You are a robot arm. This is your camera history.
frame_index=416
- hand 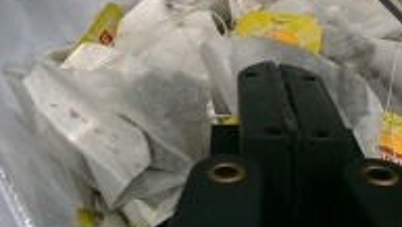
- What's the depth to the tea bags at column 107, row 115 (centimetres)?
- 12.9cm
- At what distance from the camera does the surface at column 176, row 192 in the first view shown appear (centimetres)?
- 13.2cm
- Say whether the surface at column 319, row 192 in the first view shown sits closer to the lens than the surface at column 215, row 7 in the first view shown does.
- yes
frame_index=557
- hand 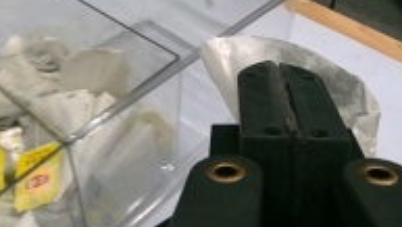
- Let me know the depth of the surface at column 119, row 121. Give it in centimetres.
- 21.7cm
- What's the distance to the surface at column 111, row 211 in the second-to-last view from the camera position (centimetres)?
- 13.7cm
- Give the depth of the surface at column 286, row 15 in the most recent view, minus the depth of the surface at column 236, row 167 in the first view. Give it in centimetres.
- 22.4cm
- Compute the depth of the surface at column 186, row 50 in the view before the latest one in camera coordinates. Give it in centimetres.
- 15.0cm
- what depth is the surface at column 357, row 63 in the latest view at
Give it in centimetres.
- 41.2cm
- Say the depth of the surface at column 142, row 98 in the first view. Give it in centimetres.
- 13.7cm
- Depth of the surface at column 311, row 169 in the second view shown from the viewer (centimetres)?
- 8.1cm
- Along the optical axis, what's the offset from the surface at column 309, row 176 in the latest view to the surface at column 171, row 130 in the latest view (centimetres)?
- 18.5cm
